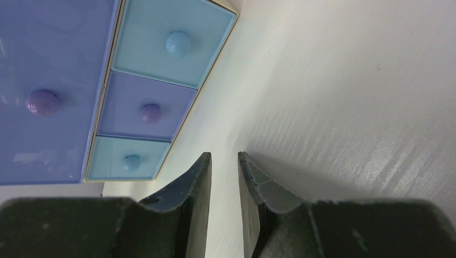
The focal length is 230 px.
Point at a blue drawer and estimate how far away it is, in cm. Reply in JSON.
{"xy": [146, 103], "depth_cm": 21.1}
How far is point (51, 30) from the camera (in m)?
0.145
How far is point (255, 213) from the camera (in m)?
0.068
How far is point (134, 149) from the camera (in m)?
0.249
